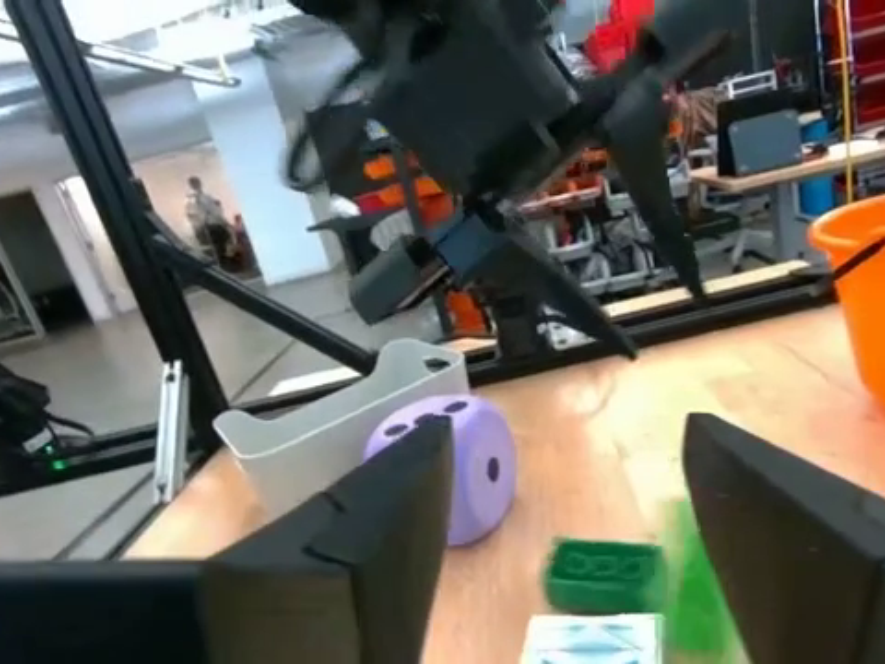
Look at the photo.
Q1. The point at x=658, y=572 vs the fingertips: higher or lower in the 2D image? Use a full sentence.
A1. The point at x=658, y=572 is lower in the 2D image.

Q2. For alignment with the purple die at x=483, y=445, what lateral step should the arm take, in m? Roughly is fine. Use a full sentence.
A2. The TCP must translate sideways to align with the purple die at x=483, y=445, by 0.03 m to the left.

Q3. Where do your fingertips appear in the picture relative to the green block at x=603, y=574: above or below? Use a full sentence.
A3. In the picture, the fingertips are above the green block at x=603, y=574.

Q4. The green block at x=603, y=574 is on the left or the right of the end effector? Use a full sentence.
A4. To line up with the green block at x=603, y=574, the gripper must shift right.

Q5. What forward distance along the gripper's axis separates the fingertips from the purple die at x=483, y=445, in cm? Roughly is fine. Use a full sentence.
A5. In the pointing direction, the distance still to close between the jaws and the purple die at x=483, y=445 is 25 cm.

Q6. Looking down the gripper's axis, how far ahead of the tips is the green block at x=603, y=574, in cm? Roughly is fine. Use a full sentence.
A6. The forward offset of the green block at x=603, y=574 from the gripper's fingertips along the gripper's axis is 15 cm.

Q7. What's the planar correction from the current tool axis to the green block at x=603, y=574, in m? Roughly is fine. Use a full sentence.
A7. The alignment correction needed for the green block at x=603, y=574 in the gripper frame is 0.04 m to the right and 0.17 m down.

